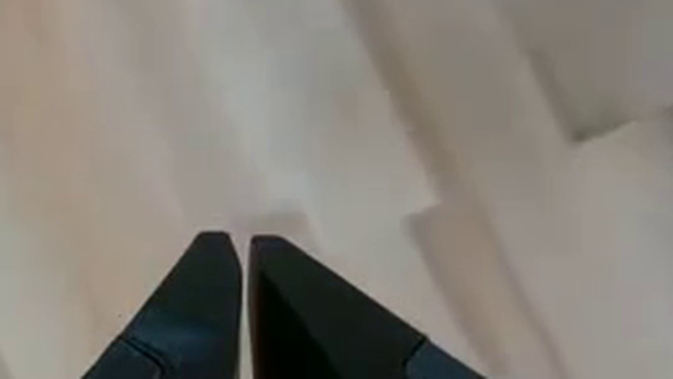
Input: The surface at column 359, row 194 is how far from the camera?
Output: Approximately 11.3 in.
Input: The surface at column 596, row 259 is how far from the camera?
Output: Approximately 11.1 in.
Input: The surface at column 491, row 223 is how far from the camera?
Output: Approximately 11.1 in.
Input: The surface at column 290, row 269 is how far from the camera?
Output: Approximately 3.7 in.
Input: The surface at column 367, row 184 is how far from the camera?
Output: Approximately 11.2 in.
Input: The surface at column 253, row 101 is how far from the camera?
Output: Approximately 11.2 in.
